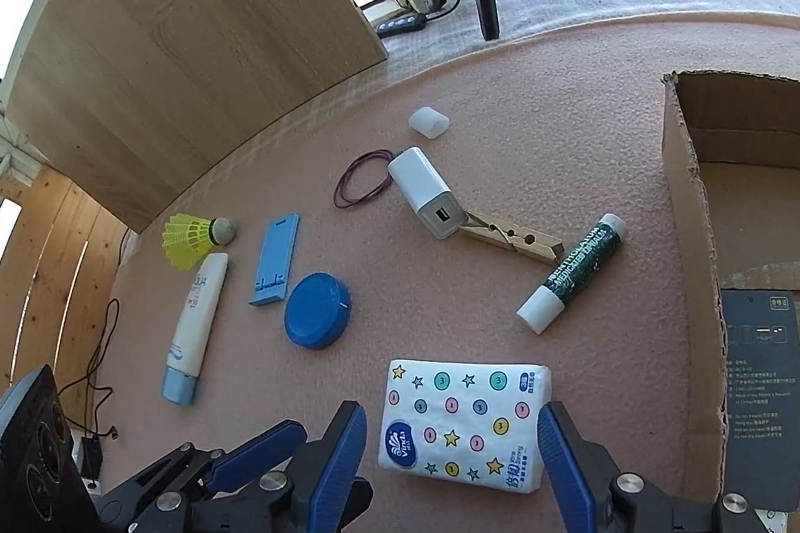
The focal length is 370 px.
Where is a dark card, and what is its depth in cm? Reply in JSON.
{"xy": [763, 395], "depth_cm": 11.2}
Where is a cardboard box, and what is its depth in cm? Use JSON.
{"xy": [691, 232], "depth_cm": 12.6}
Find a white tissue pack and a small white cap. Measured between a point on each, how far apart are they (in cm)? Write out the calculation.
White tissue pack: at (465, 426), depth ≈ 15.1 cm
Small white cap: at (428, 121), depth ≈ 24.6 cm
Gap across the image ≈ 18.7 cm
Depth gap = 24.6 - 15.1 = 9.5 cm
Distance = √(gap across the image² + depth gap²) = √(18.7² + 9.5²) = 21.0 cm
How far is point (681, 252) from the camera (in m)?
0.158
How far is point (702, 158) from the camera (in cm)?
16.1
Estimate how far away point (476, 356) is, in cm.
18.9
